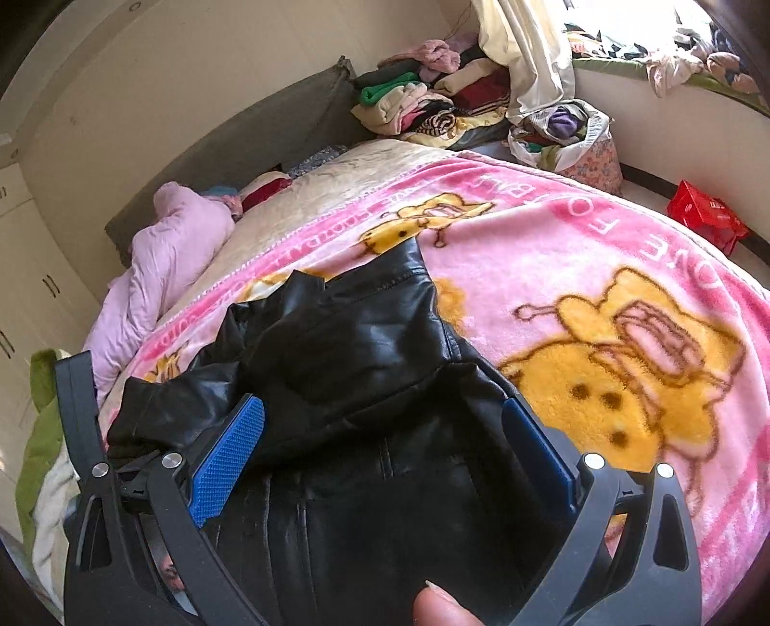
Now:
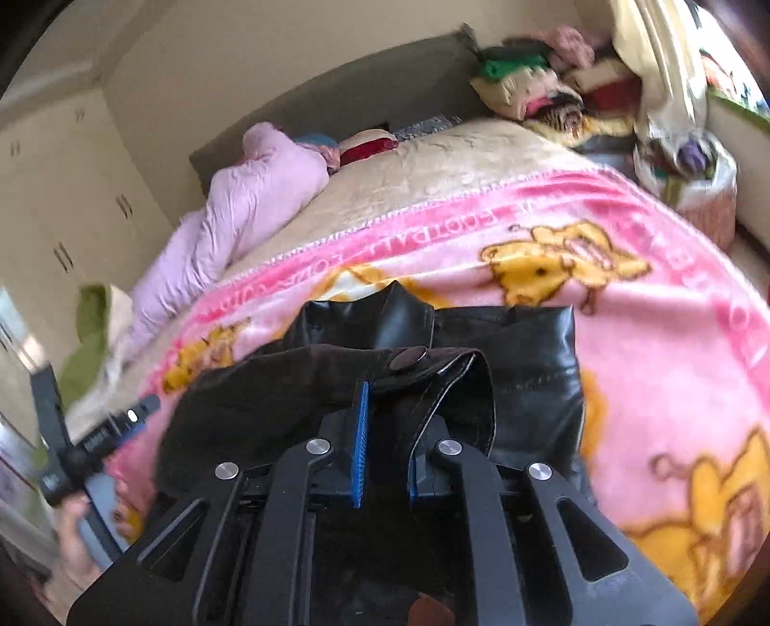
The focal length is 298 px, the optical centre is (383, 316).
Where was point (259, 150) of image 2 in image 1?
[170, 207]
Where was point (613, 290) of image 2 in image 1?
[458, 224]
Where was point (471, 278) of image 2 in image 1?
[351, 253]
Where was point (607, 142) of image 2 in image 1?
[481, 133]
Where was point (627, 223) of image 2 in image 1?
[478, 183]
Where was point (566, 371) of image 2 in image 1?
[413, 271]
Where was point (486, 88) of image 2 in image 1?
[364, 113]
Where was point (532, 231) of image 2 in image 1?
[398, 213]
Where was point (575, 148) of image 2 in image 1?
[451, 146]
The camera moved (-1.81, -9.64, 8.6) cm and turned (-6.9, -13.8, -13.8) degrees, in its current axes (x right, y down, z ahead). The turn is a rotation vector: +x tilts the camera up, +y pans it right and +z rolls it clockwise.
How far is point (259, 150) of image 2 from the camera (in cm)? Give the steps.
Match in image 1: (170, 207)
Lens distortion: too large to triangulate
Depth ~ 88.5 cm
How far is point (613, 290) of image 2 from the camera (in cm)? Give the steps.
Match in image 1: (458, 224)
Lens distortion: too large to triangulate
Depth ~ 22.4 cm
